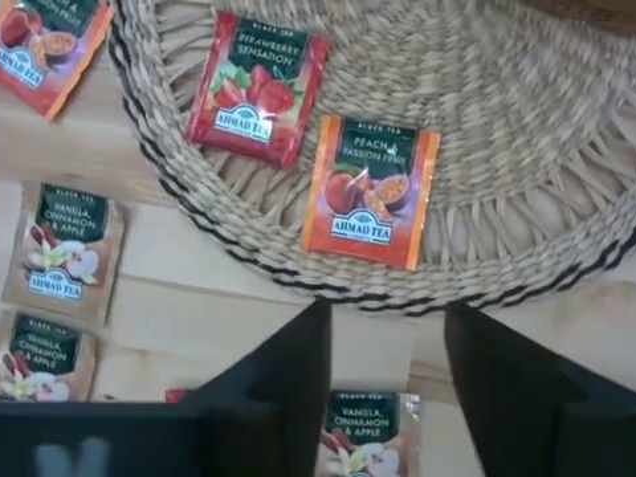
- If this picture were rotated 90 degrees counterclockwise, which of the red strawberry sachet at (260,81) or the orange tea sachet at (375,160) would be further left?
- the red strawberry sachet
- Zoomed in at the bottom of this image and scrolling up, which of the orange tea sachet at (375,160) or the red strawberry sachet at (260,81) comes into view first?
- the orange tea sachet
